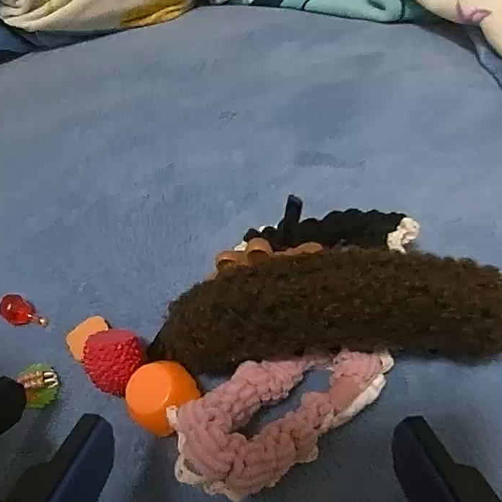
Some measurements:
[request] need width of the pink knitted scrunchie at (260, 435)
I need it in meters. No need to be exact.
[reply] Width-wise, the pink knitted scrunchie at (260, 435) comes in at 0.04m.
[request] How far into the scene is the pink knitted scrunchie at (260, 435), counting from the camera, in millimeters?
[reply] In this image, the depth of the pink knitted scrunchie at (260, 435) is roughly 127mm.
